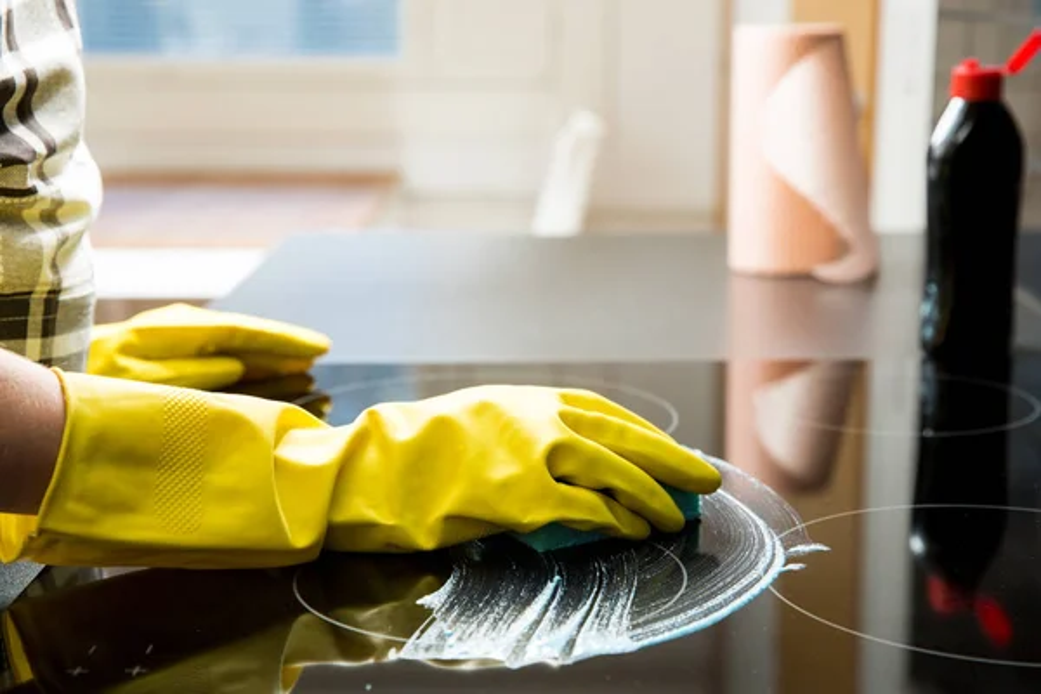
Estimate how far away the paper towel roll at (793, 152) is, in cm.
126.9
